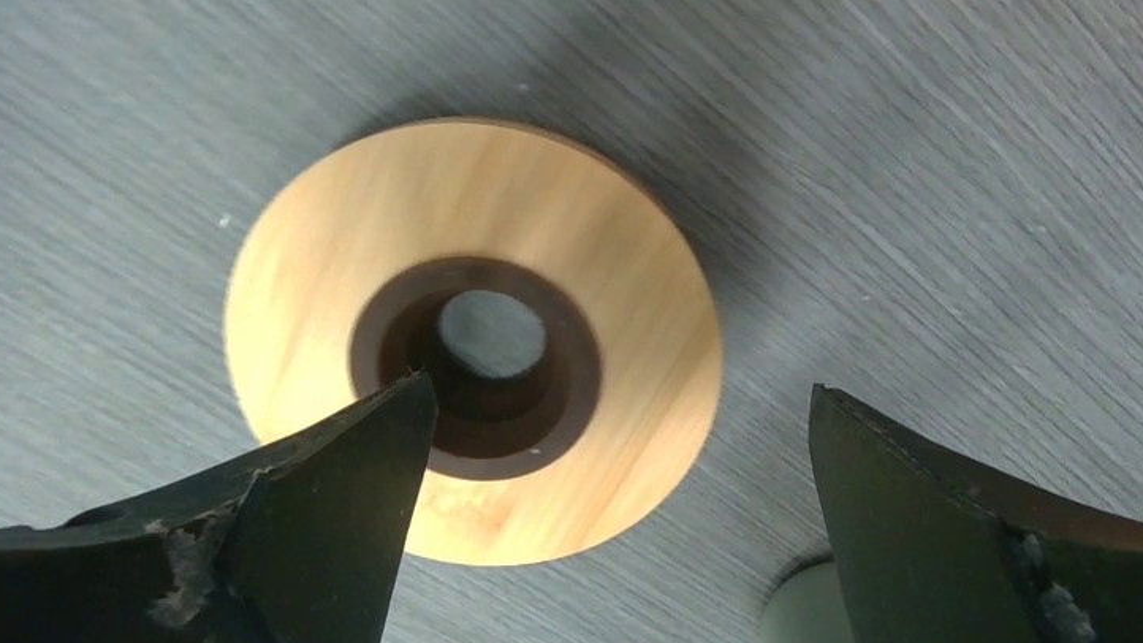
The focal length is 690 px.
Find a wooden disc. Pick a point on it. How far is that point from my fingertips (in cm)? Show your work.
Where the fingertips would meet: pixel (616, 396), depth ≈ 14.9 cm
Wooden disc: pixel (461, 205), depth ≈ 15.1 cm
Forward = object depth - fingertip depth = 15.1 - 14.9 = 0.2 cm
Right of the fingertips ≈ -3.4 cm
Down from the fingertips ≈ -4.2 cm
Distance = √(forward² + right² + down²) = √(0.2² + (-3.4)² + (-4.2)²) = 5.4 cm
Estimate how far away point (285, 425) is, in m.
0.172
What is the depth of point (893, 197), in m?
0.178
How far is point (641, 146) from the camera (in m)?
0.171
